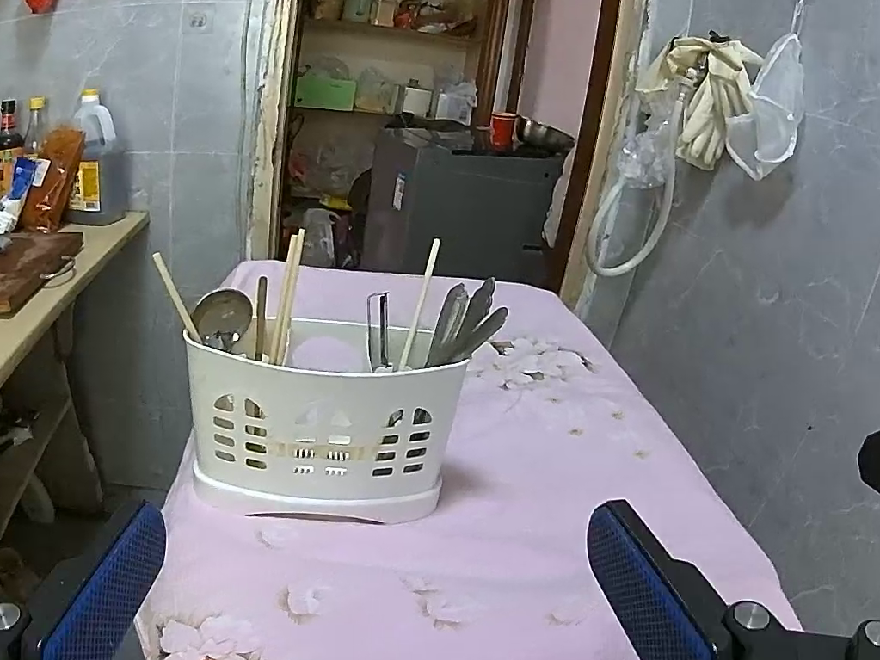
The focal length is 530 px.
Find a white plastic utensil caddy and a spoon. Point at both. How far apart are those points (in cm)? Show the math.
White plastic utensil caddy: pixel (282, 441), depth ≈ 33.6 cm
Spoon: pixel (220, 317), depth ≈ 33.9 cm
Offset in the image plane ≈ 9.1 cm
Depth offset = 33.9 − 33.6 = 0.3 cm
Straight-line distance = √(offset in the image plane² + depth offset²) = √(9.1² + 0.3²) = 9.1 cm
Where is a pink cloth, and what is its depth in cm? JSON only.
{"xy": [321, 658], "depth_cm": 25.2}
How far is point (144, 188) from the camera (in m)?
0.935
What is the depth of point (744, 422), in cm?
75.6
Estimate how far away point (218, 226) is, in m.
0.996
